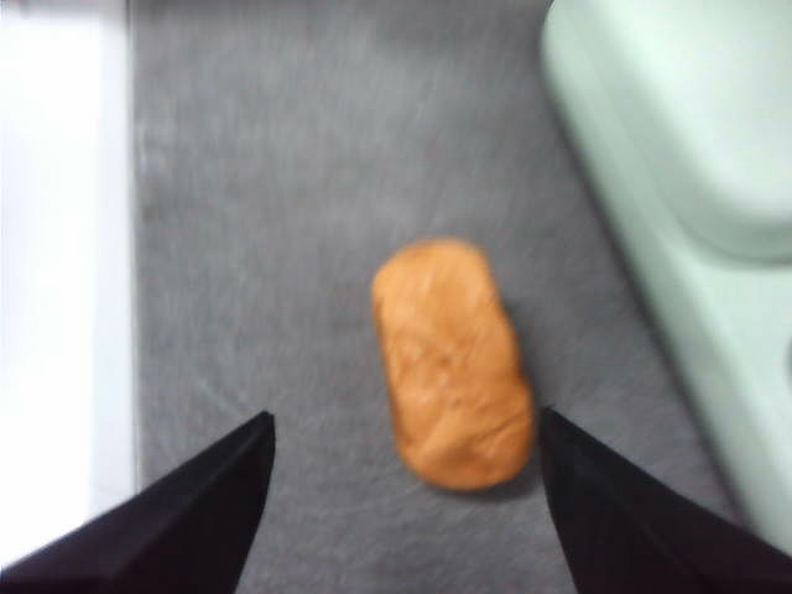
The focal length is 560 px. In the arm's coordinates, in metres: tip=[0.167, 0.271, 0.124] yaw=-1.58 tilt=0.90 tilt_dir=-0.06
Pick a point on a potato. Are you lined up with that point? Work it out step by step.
Potato: at (452, 361)
Going straight down, the gripper lands at: (387, 508)
Gap right in the image ~ 0.017 m
Gap up in the image ~ 0.037 m
Image right, in the arm's axes = (cos(yaw), sin(yaw)) = (cos(-1.58), sin(-1.58)) = (-0.009, -1.000)
Image up, in the arm's axes = (-sin(yaw), cos(yaw)) = (1.000, -0.009)
Move = gap right * image right + gap up * image up = 0.017 * (-0.009, -1.000) + 0.037 * (1.000, -0.009) = (0.037, -0.017) m
New position = tip + move = (0.167, 0.271) + (0.037, -0.017) = (0.204, 0.254) m
Distance to move = sqrt(0.037**2 + (-0.017)**2) = 0.041 m
Lined up (within 0.02 m)? 0.041 >= 0.02, so no
